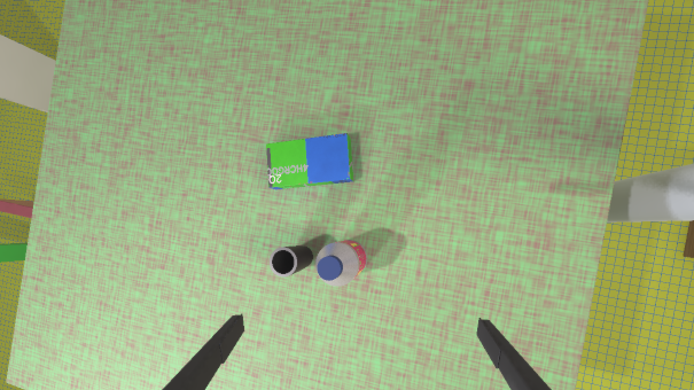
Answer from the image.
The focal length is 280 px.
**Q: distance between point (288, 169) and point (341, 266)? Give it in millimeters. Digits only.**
203

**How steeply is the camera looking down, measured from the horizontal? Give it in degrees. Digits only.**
75

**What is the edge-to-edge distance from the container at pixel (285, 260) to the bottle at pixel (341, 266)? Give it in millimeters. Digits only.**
31

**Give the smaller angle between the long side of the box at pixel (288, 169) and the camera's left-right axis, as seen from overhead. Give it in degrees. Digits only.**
4

